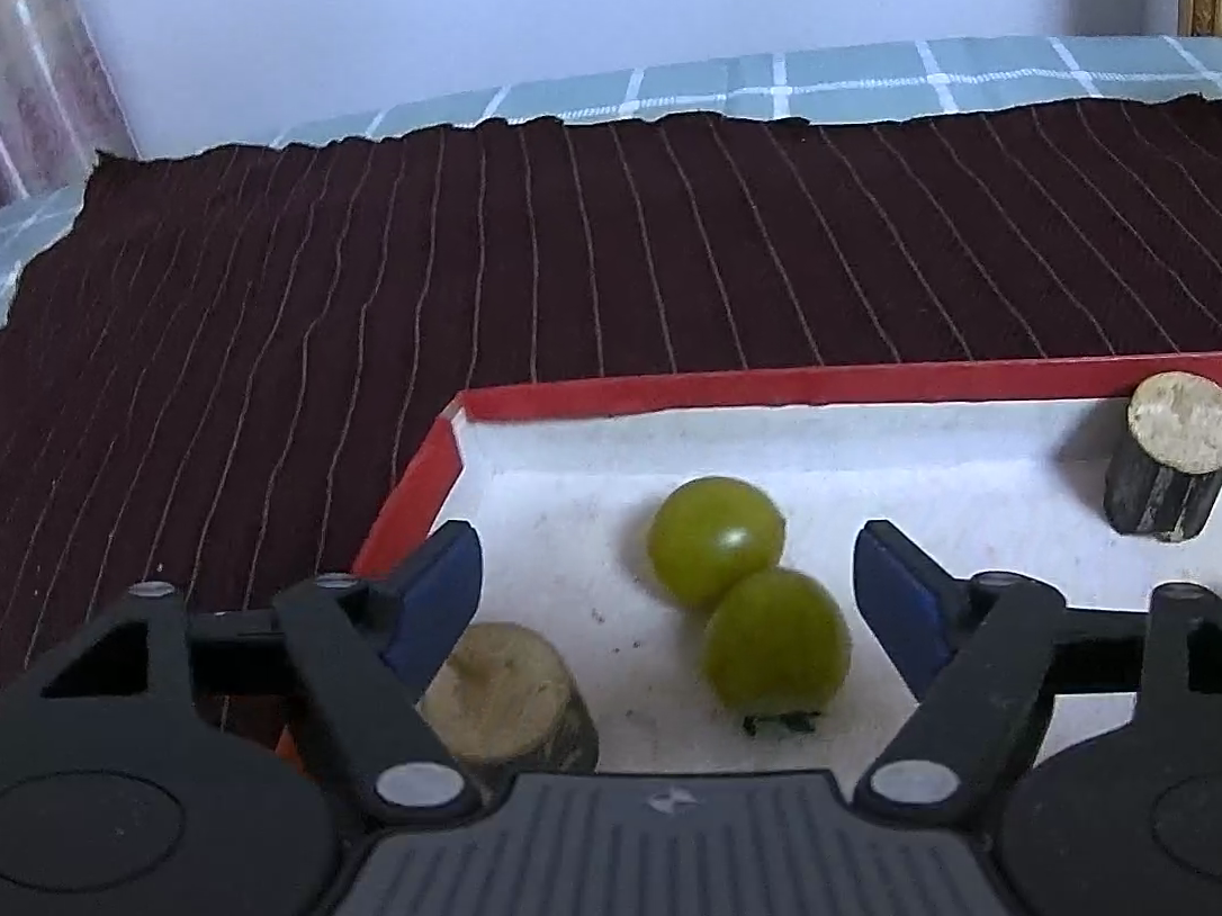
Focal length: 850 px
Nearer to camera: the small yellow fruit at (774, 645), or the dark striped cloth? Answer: small yellow fruit
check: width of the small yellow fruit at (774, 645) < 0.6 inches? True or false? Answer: False.
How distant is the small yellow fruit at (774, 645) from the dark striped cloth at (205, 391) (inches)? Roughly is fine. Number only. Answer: 11
